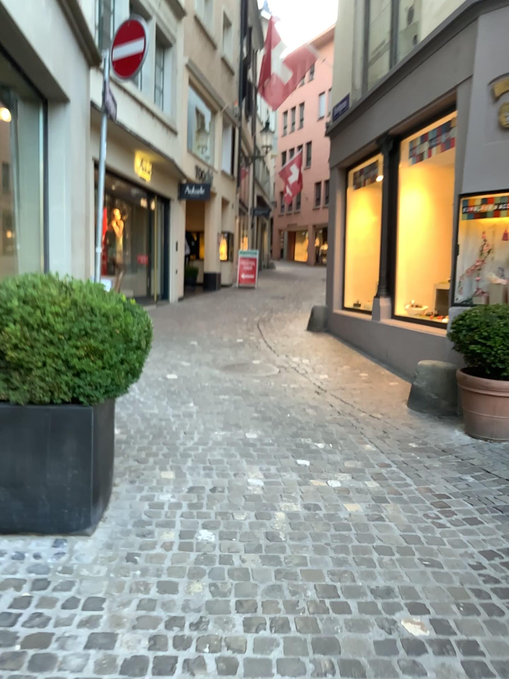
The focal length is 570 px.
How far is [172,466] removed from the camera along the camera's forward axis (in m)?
3.39

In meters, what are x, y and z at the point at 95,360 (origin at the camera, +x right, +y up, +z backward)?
(-0.68, -0.12, -2.45)

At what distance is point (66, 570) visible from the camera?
7.43 ft

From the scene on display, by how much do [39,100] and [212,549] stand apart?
3.83m

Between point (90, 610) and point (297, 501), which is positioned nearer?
point (90, 610)

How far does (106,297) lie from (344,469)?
1.82m

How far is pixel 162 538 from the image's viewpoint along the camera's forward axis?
255 cm

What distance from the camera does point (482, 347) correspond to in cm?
409

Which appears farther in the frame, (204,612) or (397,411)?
(397,411)

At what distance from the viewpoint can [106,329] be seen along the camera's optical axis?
2.47 m

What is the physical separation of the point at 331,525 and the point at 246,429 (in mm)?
1480

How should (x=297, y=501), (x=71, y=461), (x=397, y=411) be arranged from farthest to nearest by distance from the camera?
(x=397, y=411) > (x=297, y=501) > (x=71, y=461)

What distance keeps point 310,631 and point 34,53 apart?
150 inches

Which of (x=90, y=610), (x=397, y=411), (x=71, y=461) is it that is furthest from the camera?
(x=397, y=411)

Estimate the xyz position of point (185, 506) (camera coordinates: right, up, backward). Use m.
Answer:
(-0.34, -0.88, -2.88)

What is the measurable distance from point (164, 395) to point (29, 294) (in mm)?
2508

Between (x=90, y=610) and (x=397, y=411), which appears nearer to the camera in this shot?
(x=90, y=610)

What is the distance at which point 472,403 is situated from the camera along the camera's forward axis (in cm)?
422

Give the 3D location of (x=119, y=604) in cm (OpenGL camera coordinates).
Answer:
(-49, -99, -207)

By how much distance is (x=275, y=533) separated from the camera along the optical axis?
2652mm

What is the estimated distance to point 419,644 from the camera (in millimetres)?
1945

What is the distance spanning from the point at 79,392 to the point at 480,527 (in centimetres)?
204

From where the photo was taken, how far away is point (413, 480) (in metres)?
3.41
